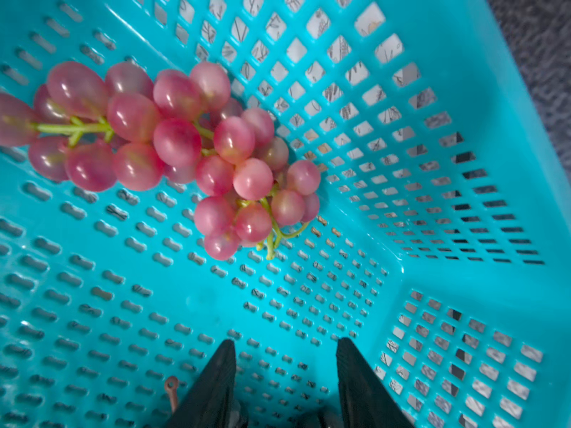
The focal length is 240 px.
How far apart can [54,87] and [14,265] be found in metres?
0.079

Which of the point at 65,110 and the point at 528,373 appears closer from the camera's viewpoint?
the point at 65,110

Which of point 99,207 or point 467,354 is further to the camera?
point 467,354

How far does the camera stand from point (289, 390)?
7.04 inches

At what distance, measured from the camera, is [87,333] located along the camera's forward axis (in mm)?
123

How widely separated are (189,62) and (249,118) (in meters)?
0.045

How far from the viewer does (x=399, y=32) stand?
2.96 inches

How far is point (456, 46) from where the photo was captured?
2.80 inches

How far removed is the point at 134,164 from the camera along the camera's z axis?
0.308 feet

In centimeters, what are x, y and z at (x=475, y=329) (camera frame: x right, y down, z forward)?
(12.6, 7.2, 16.2)

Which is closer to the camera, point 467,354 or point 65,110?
point 65,110

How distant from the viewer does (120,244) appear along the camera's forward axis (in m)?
0.125

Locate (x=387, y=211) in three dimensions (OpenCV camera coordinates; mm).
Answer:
(67, -1, 159)

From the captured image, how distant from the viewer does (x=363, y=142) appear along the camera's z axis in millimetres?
117

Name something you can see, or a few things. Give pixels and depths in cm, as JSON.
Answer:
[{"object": "basket", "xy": [493, 186], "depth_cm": 10.4}]

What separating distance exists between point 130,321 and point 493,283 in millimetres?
219

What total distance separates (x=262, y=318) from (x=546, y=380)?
0.527ft

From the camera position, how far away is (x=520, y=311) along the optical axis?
0.147 meters
